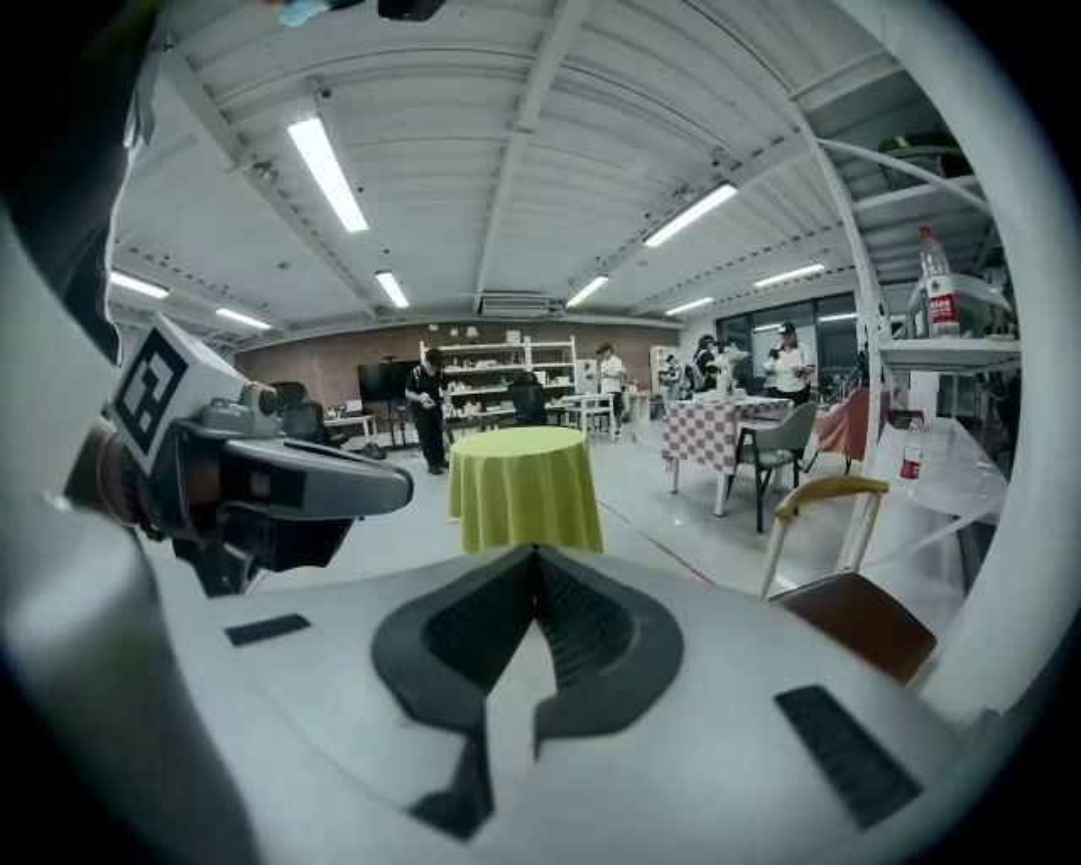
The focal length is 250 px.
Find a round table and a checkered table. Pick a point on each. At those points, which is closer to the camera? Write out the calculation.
Round table: at (526, 482), depth ≈ 88.3 cm
Checkered table: at (728, 426), depth ≈ 137.0 cm
Comparison: 88.3 < 137.0
Answer: round table
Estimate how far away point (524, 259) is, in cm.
336.9
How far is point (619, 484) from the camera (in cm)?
230.8
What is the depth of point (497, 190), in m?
1.775
